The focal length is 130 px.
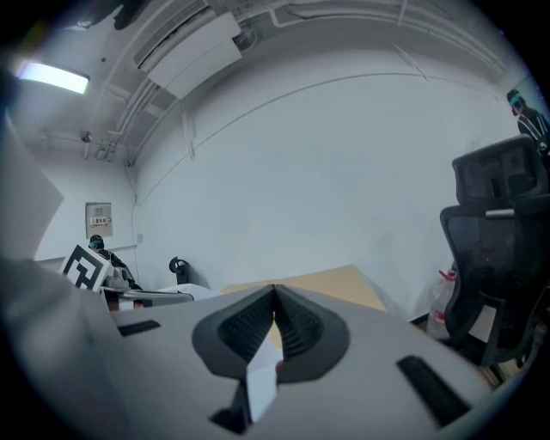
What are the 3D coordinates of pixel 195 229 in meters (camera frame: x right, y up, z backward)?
(-0.768, -0.091, -1.108)

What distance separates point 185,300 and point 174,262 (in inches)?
48.38

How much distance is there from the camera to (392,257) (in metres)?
0.66

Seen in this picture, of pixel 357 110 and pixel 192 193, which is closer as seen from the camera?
pixel 357 110

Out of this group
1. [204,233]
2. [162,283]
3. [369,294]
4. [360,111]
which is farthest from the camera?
[162,283]

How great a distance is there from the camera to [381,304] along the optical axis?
342 mm

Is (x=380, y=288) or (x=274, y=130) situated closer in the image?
(x=380, y=288)

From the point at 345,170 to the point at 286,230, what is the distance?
55.1cm

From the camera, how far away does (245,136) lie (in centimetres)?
92.2

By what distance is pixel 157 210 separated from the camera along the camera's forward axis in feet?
4.34

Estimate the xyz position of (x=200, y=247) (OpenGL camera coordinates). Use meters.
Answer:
(-0.711, -0.251, -1.100)

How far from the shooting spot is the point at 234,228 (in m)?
0.98

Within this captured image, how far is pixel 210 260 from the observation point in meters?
1.07

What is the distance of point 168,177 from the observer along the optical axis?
123.0 centimetres

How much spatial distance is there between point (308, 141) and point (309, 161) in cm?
14.7

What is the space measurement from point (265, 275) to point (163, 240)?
1.38m

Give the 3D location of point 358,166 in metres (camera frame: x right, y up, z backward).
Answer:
(0.520, 0.343, -0.708)

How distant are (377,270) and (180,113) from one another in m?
2.47

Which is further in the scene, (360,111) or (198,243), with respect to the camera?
(198,243)

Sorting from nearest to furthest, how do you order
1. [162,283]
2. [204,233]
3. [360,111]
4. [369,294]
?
[369,294] → [360,111] → [204,233] → [162,283]

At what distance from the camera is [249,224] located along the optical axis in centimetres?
94.2

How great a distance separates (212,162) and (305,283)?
3.902 ft

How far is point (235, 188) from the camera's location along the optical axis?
963mm
